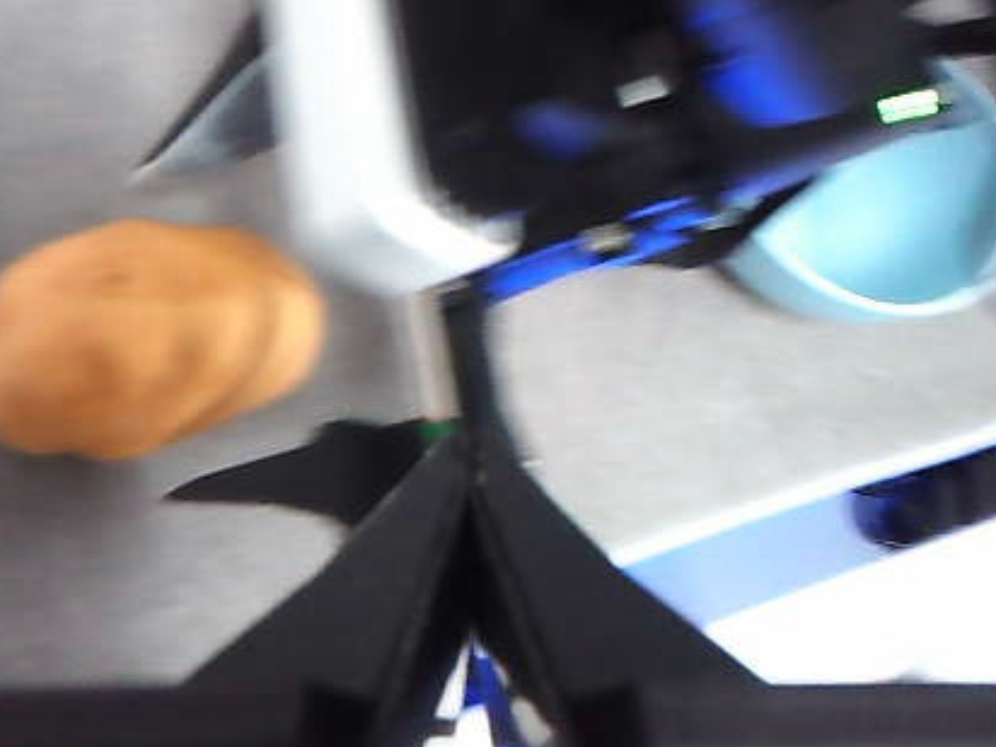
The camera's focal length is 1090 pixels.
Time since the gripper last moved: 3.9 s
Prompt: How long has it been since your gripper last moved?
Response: 3.9 s

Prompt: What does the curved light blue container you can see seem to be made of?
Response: It looks like smooth plastic or glazed ceramic.

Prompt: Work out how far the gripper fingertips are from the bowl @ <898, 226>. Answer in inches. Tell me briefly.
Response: Straight-line range from the fingertips to the bowl @ <898, 226>: 13.5 inches.

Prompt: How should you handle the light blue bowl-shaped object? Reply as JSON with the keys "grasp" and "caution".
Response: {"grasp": "pinch the rim gently", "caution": "keep it level and avoid hitting the machinery beside it"}

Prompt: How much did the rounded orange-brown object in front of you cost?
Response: Can't tell from the photo.

